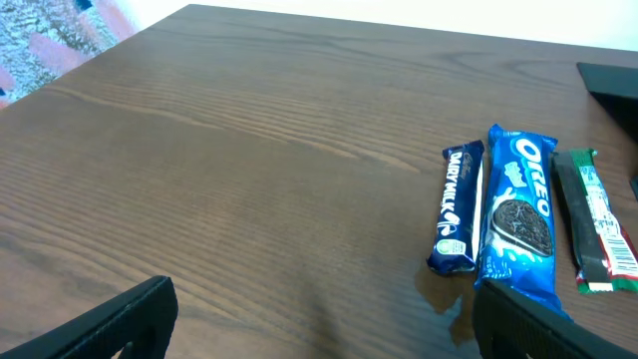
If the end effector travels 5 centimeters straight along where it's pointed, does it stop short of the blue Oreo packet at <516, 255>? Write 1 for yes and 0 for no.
1
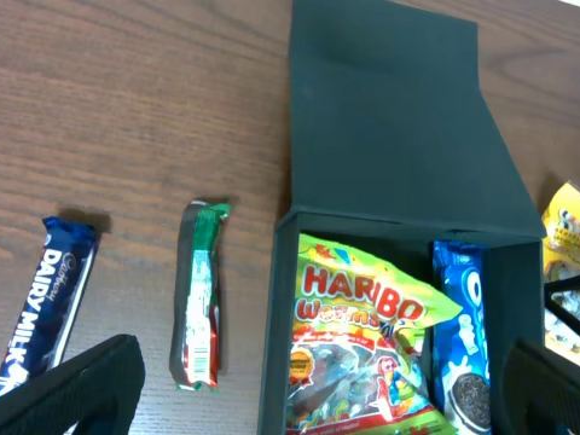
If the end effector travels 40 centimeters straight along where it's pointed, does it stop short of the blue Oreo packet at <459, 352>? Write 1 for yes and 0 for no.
0
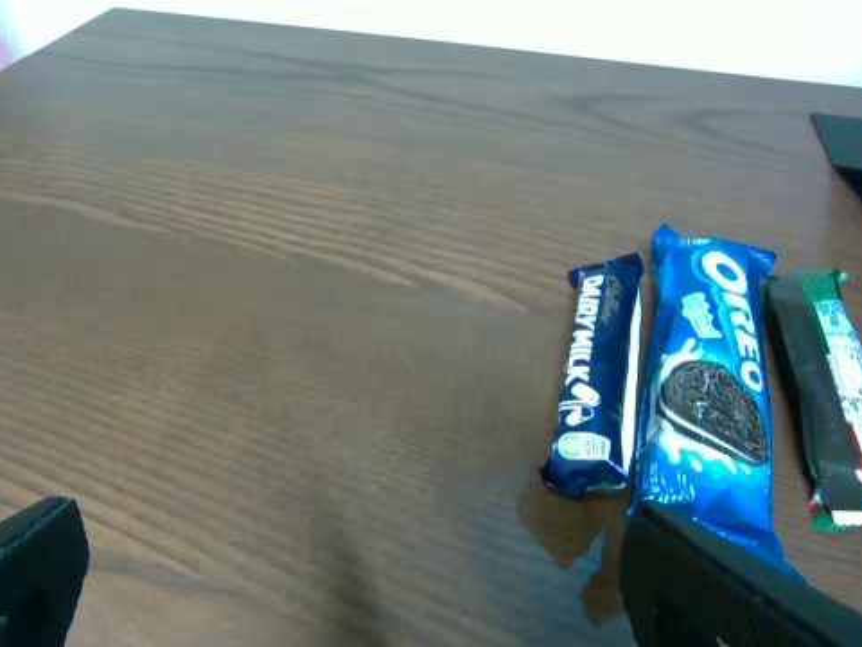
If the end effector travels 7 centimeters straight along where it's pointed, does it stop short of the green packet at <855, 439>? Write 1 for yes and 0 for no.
1
